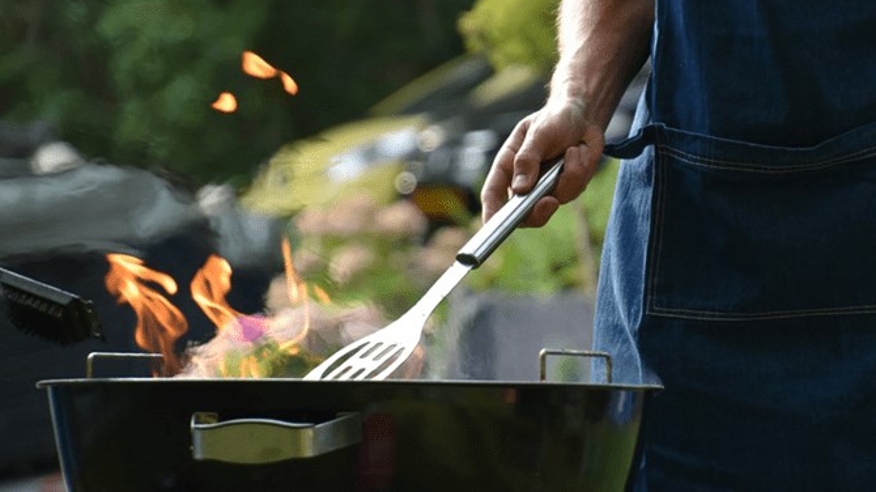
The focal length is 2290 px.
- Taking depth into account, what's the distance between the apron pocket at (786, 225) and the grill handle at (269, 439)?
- Roughly 0.62m
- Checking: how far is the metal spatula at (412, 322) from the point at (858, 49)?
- Roughly 0.53m
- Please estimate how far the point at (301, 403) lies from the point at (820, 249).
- Roughly 0.60m
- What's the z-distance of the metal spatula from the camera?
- Roughly 2.20m
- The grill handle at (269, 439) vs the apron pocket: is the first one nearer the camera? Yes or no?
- Yes
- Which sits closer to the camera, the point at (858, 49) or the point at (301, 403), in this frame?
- The point at (301, 403)
